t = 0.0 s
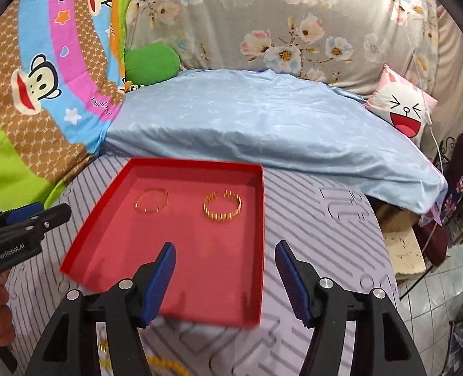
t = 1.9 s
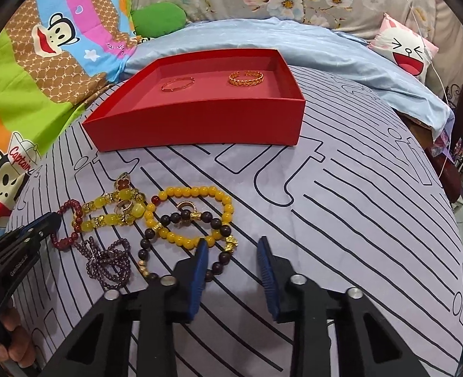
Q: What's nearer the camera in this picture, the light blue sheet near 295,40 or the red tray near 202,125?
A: red tray
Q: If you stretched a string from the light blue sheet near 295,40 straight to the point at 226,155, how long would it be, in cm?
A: 53.9
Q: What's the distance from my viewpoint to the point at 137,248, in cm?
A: 13.0
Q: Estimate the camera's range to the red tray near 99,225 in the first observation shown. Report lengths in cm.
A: 24.1
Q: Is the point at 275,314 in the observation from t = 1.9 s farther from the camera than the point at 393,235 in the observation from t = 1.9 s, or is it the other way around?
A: point at 393,235 in the observation from t = 1.9 s
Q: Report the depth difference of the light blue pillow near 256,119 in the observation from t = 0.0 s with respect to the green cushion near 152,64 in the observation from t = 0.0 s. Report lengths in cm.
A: -33.9
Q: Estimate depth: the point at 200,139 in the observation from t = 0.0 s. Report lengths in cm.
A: 45.5
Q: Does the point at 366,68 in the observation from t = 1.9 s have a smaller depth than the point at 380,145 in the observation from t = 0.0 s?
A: Yes
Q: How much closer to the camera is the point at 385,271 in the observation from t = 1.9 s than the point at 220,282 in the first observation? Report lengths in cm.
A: 11.6
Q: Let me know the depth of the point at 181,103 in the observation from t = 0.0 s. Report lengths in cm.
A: 58.2
